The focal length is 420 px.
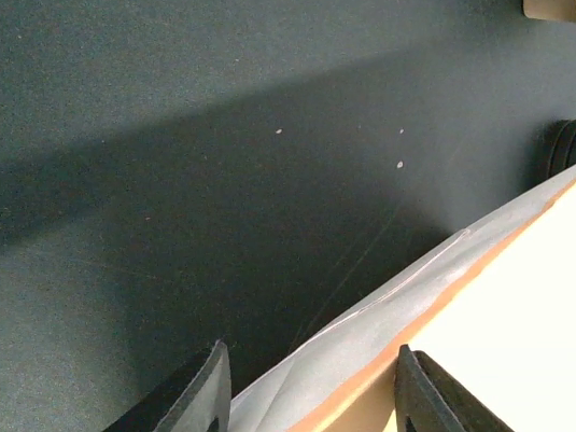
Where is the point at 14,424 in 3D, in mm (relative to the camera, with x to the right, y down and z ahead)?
(-82, 63, 129)

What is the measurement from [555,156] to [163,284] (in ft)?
1.032

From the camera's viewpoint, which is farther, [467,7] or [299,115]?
[467,7]

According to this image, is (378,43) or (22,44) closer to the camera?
(22,44)

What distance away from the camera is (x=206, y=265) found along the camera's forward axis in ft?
0.527

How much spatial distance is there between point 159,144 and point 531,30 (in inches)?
11.07

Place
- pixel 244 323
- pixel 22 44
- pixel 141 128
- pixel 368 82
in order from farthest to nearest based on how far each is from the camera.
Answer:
pixel 368 82
pixel 244 323
pixel 141 128
pixel 22 44

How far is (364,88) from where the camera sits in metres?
0.199

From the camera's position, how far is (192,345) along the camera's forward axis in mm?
161

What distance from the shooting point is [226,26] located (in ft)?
0.503

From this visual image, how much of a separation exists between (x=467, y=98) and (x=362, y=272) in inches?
5.06

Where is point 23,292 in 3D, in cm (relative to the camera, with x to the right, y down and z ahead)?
(-7.7, 2.2, 12.6)

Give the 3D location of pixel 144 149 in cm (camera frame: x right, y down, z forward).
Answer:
(-4.7, -2.2, 14.2)

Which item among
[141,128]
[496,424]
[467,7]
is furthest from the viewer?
[467,7]

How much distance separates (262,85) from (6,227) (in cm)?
9.8

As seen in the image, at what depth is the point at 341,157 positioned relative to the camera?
0.196m

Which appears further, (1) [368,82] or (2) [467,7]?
(2) [467,7]

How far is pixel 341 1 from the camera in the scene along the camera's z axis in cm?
18.4

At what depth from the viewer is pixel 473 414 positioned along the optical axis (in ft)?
0.200

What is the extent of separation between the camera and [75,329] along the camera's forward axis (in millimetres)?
136

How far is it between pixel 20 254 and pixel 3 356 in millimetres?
30

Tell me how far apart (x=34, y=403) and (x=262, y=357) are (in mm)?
84

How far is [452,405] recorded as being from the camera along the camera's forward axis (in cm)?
6.4
